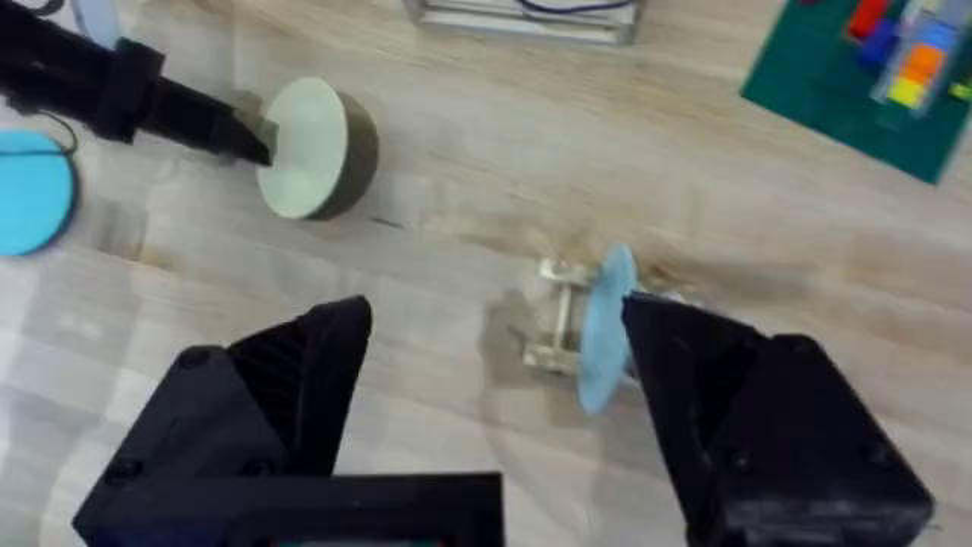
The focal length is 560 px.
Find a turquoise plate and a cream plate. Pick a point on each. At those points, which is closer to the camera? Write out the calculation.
Turquoise plate: at (34, 190), depth ≈ 50.2 cm
Cream plate: at (304, 148), depth ≈ 45.3 cm
Comparison: 45.3 < 50.2
Closer: cream plate
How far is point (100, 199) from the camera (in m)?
0.500
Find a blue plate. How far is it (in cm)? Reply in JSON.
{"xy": [608, 327], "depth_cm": 37.2}
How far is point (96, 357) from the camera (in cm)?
48.9
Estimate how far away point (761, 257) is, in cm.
43.5
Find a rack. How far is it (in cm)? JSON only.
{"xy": [565, 327], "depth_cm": 43.9}
